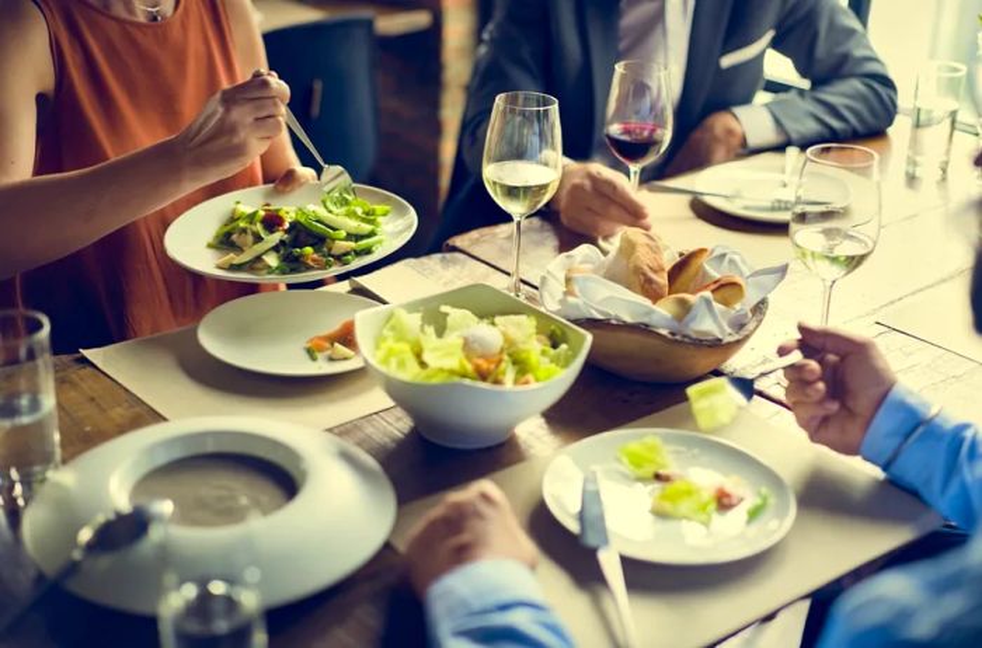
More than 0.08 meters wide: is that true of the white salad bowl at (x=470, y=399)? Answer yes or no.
yes
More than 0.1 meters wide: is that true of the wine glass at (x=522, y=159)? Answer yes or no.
no
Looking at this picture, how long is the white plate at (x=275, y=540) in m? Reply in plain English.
About 0.29 meters.
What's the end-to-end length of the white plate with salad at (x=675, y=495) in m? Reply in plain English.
Estimated 0.21 meters.
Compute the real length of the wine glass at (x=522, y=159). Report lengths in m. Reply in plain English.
Looks like 0.21 meters.
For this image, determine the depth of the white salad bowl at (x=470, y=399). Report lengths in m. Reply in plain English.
About 1.50 meters from the camera.
